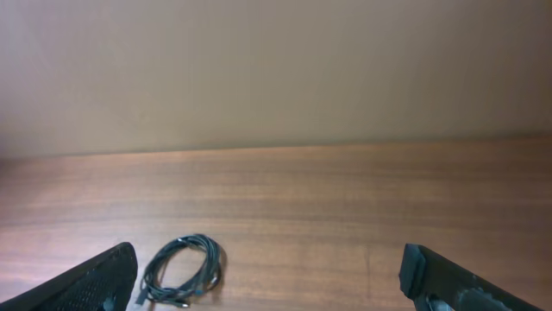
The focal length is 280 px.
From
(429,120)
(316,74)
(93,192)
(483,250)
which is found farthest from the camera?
(93,192)

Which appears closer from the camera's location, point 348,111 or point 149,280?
point 149,280

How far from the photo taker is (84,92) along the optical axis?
27.66 inches

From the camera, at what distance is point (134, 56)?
62.8 centimetres

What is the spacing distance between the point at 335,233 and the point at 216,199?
0.265 m

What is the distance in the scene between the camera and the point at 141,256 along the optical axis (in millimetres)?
523

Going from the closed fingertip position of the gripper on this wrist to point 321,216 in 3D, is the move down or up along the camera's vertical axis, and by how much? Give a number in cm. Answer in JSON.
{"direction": "down", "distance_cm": 8.3}

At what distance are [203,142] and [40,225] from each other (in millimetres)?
414

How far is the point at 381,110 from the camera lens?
2.114 feet

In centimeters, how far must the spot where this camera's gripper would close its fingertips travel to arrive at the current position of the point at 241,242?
44.3

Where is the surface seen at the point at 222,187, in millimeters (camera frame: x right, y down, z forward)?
(-116, 73, 641)

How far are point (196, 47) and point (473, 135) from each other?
0.668 metres

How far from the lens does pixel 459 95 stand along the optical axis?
0.601 m

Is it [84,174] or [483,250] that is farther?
[84,174]

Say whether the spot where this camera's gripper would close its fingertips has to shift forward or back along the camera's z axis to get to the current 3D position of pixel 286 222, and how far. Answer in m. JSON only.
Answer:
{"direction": "forward", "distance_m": 0.442}

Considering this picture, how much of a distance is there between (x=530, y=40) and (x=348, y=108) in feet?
1.146

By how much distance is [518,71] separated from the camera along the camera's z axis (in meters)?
0.555

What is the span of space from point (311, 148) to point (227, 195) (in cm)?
24.1

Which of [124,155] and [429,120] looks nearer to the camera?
[429,120]

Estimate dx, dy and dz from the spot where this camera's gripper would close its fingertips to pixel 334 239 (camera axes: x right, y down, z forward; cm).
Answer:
(10.8, 11.5, 39.8)

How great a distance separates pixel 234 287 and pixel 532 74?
27.64 inches

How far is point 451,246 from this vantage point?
1.481 feet

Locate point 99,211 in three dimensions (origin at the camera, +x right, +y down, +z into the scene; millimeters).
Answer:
(-397, 128, 635)

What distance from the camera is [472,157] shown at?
60.1cm

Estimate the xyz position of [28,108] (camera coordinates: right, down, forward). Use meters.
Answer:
(-0.669, -0.127, 0.756)

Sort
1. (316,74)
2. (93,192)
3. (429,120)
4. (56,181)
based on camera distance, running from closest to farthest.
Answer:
1. (316,74)
2. (429,120)
3. (93,192)
4. (56,181)

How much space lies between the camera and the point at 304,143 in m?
0.728
